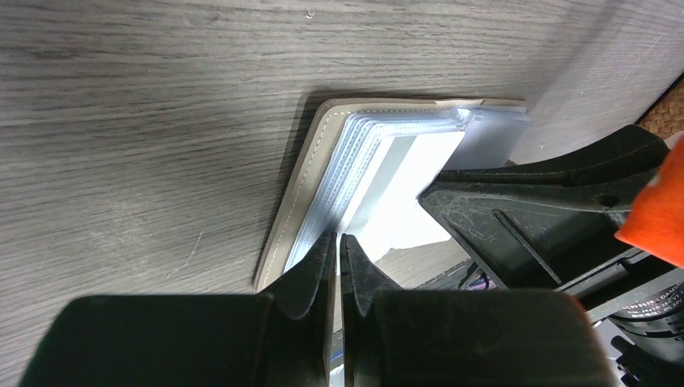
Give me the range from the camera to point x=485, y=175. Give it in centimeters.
approximately 17.4 cm
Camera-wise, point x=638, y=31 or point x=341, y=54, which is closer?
point x=341, y=54
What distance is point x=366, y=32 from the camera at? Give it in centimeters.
approximately 10.3 cm
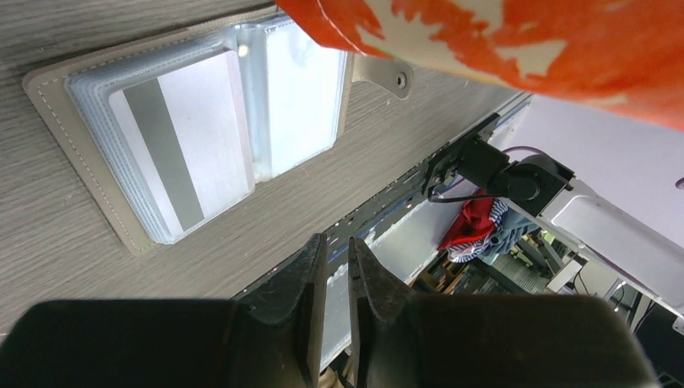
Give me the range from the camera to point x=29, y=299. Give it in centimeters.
approximately 15.9 cm
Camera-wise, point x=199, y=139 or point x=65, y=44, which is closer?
point x=65, y=44
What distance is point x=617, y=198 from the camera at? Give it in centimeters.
approximately 71.4 cm
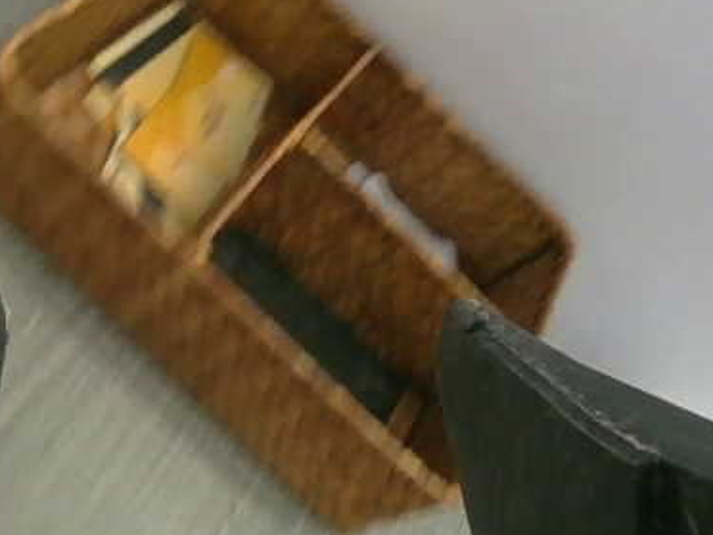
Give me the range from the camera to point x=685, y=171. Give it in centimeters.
approximately 43.9 cm
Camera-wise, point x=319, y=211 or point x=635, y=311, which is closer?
point x=319, y=211
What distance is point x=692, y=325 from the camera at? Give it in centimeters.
approximately 49.7 cm
